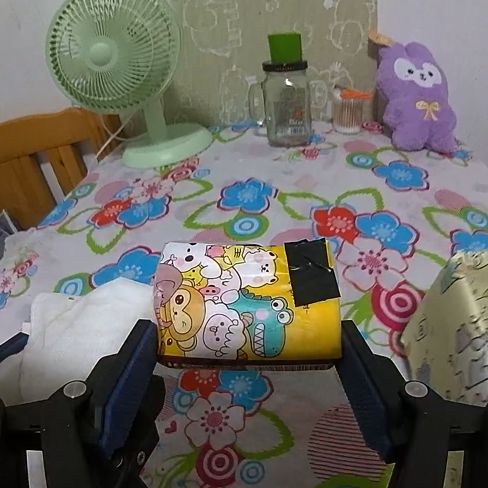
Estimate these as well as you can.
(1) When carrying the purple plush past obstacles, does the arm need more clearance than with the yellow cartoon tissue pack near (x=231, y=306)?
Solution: yes
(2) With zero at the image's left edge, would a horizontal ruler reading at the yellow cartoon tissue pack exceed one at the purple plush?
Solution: no
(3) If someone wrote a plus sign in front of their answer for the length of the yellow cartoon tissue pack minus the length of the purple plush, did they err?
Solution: yes
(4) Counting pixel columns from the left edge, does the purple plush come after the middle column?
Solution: yes
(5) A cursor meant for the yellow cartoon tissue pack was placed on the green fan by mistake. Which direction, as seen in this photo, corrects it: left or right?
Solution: right
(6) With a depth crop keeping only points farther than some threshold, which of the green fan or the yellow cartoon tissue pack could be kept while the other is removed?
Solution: the green fan
